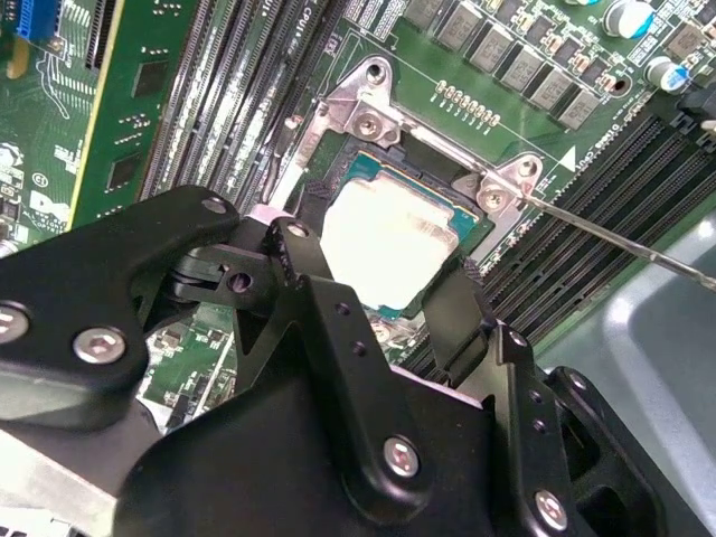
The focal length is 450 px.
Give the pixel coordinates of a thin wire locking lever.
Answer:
(624, 243)

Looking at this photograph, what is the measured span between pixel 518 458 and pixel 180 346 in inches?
6.38

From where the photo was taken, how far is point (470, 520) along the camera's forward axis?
0.07 m

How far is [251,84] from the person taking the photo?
0.420 feet

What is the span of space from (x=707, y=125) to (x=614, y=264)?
5.4 cm

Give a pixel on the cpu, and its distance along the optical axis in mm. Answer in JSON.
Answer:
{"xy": [386, 241], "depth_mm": 144}

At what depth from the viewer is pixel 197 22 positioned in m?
0.12

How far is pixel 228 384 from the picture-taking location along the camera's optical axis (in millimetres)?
210

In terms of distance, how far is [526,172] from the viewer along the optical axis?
14.0 cm

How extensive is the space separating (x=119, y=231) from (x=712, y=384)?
0.16 metres

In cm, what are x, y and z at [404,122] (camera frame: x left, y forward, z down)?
(-1.4, 12.8, -4.1)

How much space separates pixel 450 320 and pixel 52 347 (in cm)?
10.5

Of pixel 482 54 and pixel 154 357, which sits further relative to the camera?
pixel 154 357

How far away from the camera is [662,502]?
82 millimetres

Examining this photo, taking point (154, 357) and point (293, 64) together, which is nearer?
point (293, 64)

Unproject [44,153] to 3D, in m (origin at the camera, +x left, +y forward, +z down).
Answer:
(0.103, 0.145, -0.037)

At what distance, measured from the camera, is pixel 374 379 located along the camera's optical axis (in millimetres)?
72

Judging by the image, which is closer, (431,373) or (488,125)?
(488,125)

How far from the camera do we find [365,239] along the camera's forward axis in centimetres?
14.4
